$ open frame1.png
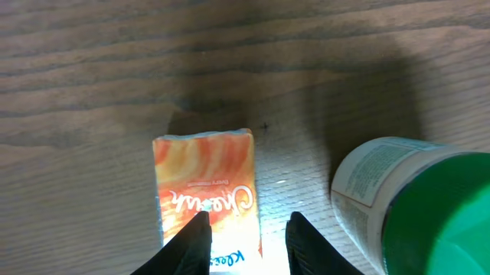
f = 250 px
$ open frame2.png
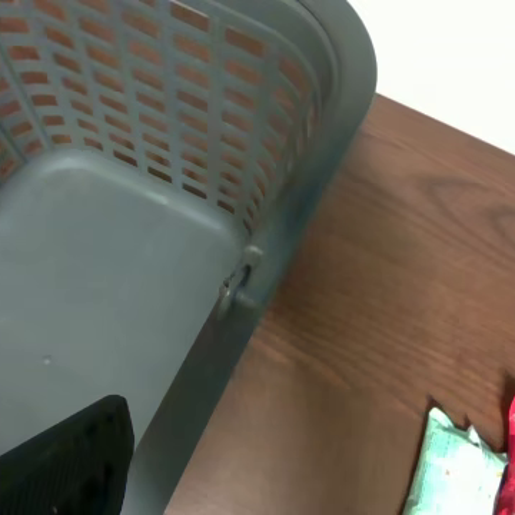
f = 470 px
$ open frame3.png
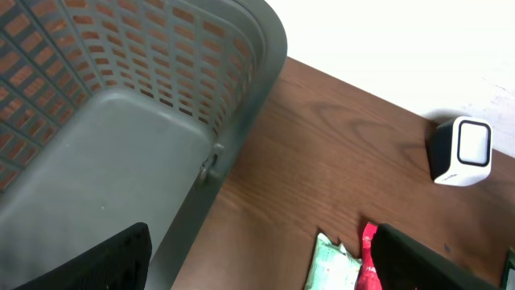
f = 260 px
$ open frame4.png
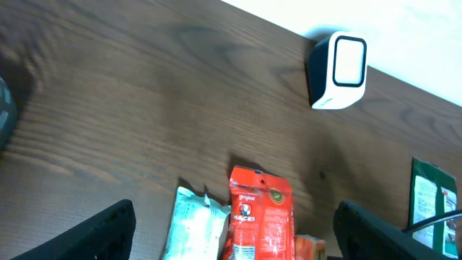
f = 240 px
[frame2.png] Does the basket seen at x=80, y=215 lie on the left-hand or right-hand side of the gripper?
Left.
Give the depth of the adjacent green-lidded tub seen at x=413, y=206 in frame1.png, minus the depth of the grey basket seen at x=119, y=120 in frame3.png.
-0.372 m.
